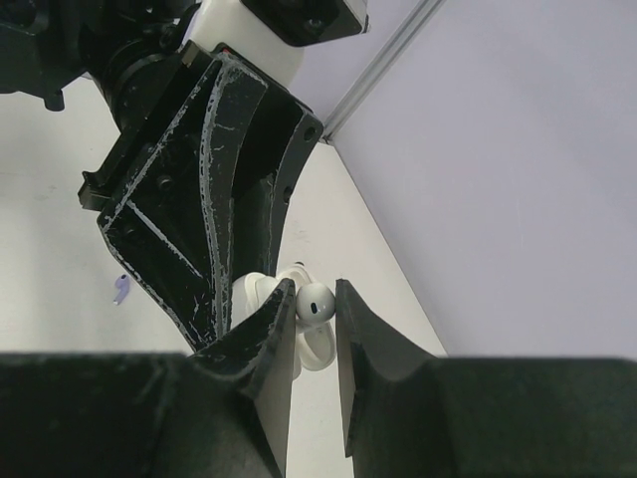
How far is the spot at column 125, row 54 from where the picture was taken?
0.201 m
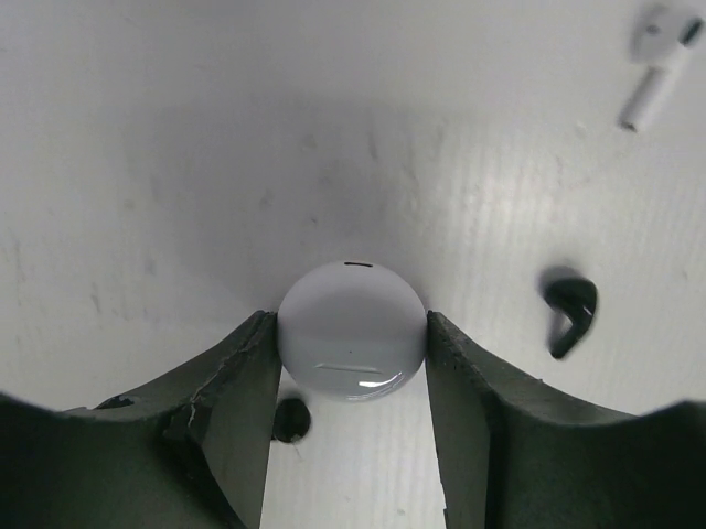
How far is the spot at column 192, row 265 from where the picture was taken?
0.147 m
